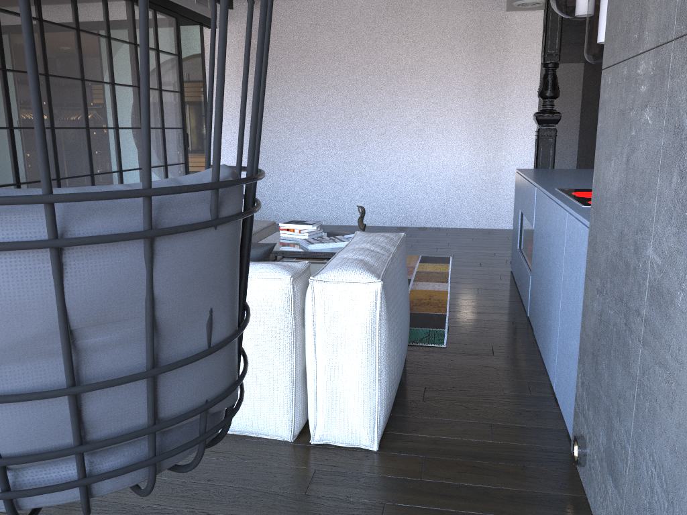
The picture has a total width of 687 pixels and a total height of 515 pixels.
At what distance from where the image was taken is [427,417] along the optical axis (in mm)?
2454

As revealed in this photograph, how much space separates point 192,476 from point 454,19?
6017 mm

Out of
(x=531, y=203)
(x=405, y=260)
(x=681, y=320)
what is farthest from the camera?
(x=531, y=203)

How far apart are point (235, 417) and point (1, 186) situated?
2683mm

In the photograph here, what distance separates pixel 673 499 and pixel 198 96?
7.19 meters

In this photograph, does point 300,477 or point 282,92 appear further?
point 282,92

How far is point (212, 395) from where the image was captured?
1006 millimetres

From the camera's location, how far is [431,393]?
8.78 ft

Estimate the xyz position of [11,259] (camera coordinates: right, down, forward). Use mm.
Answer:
(-418, -3, 749)

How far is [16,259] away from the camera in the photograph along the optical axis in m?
0.75

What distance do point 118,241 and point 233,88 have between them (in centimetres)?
692

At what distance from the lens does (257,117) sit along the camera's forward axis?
3.25 feet

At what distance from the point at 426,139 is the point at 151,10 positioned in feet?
10.6

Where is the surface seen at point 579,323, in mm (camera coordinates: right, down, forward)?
(856, 225, 2153)

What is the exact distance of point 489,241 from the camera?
246 inches

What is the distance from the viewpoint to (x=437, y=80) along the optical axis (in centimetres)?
683

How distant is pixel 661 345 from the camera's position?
1261 mm

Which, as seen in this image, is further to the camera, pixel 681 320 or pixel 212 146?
pixel 212 146

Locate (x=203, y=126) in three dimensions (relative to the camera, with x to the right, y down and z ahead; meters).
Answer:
(-1.76, -1.70, 7.50)

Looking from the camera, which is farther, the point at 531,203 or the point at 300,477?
the point at 531,203

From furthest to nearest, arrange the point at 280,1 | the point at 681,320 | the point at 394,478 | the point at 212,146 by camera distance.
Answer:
the point at 212,146
the point at 280,1
the point at 394,478
the point at 681,320

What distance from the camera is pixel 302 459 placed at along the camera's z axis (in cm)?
215

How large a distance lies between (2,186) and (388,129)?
14.2ft
